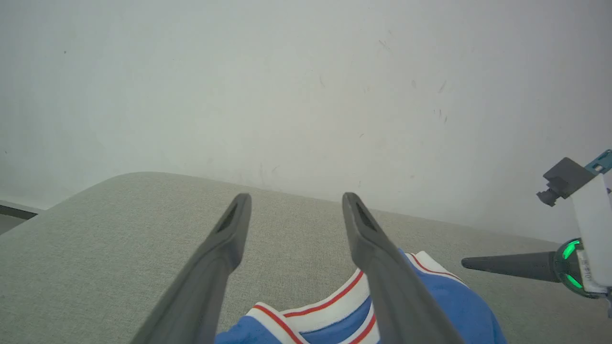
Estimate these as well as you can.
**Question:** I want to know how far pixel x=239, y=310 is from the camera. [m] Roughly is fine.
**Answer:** 0.23 meters.

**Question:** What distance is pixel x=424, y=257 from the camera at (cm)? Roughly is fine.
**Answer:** 33 centimeters.

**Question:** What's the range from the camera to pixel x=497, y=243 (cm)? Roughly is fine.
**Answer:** 43 centimeters.

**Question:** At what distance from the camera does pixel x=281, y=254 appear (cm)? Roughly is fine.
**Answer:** 31 centimeters.

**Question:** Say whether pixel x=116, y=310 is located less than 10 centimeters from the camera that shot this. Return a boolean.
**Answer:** False

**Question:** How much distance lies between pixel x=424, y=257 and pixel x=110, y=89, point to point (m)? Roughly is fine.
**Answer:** 0.79 meters.

